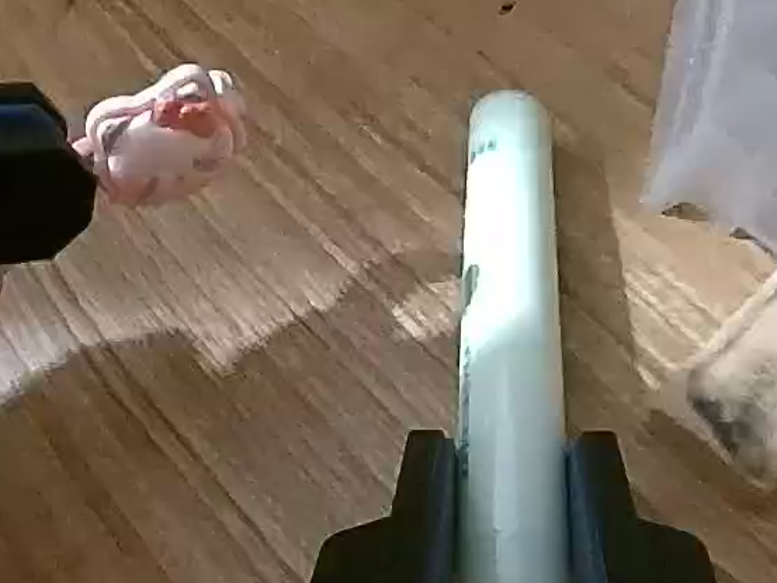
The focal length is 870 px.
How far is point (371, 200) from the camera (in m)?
0.17
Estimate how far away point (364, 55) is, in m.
0.19
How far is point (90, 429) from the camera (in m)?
0.14
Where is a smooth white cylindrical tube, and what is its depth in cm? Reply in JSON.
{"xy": [512, 573], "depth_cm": 11.3}
